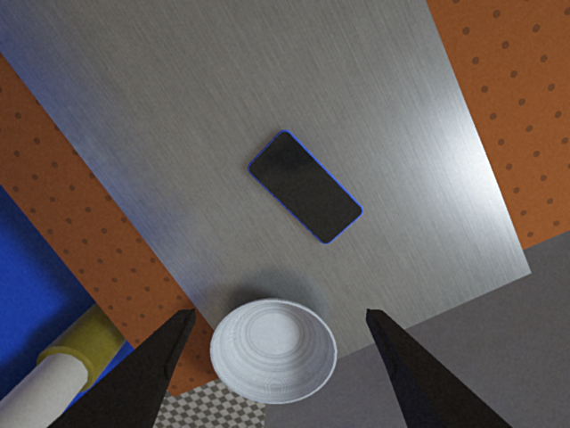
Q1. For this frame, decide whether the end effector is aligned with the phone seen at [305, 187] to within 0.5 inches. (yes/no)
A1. No

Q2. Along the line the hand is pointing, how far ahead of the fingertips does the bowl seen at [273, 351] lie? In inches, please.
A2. Estimated 10.2 inches.

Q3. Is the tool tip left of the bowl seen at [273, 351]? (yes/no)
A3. No

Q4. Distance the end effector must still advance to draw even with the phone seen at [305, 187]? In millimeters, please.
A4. 252 millimeters along the approach axis.

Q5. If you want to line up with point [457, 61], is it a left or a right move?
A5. Point [457, 61]? right.

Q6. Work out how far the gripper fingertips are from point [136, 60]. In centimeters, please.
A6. I'd put it at 34.7 centimeters.

